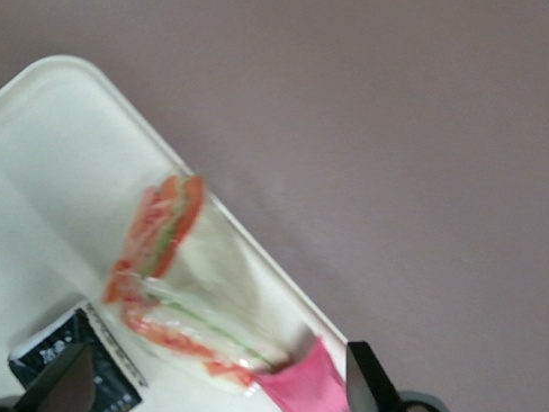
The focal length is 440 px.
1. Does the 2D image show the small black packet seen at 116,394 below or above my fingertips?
In the 2D image, the small black packet seen at 116,394 is below the fingertips.
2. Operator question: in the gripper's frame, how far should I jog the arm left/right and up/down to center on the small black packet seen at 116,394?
Go 7.3 centimeters left and 8.2 centimeters down.
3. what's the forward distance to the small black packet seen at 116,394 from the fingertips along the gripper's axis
Approx. 10.1 centimeters.
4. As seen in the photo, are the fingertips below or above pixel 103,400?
In the photo, the fingertips are above pixel 103,400.
